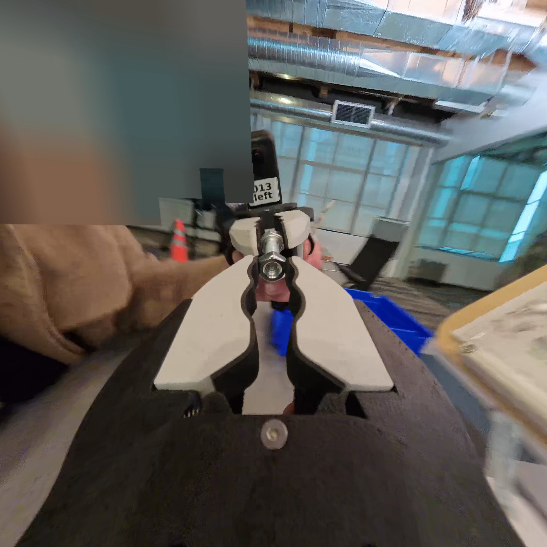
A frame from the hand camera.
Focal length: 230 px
The distance between the lens and the bolt @ (271,240) is 16.0 centimetres.
The photo places the hex nut @ (271,268) at a depth of 14.3 centimetres.
From the camera's viewpoint, the farther of pixel (213,231) and pixel (486,102) is pixel (213,231).
Between pixel (269,91) and pixel (542,537), the one lying at greater depth is pixel (269,91).
Pixel (160,287) sits 37.0 centimetres from the camera.
From the look of it, pixel (197,265) is 35.8 centimetres from the camera.
